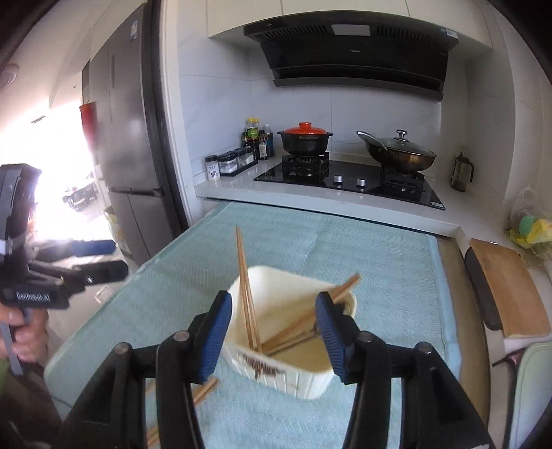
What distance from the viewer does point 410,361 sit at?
0.059 m

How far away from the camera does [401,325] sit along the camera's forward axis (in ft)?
1.053

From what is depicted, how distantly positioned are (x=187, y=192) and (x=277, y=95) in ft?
2.476

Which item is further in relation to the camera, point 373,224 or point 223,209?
point 223,209

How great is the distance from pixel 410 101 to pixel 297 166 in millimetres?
716

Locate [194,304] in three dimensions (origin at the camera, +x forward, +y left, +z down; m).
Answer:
(0.406, 0.163, 0.137)

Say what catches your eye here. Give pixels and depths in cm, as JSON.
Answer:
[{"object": "cream utensil holder", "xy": [293, 373], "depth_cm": 18.2}]

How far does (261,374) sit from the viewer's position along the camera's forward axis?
0.226m

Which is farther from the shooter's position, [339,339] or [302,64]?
[302,64]

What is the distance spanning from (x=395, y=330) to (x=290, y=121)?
3.745 feet

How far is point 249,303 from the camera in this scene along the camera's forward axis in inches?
11.14

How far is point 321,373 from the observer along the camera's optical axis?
17.0 centimetres

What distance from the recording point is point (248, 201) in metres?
0.783

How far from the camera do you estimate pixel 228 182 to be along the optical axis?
0.852m

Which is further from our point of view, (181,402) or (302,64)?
(302,64)

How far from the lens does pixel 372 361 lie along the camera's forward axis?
60 millimetres

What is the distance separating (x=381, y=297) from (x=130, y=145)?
1.227m

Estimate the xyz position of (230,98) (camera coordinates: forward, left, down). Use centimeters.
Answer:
(91.5, 21.8, -73.0)
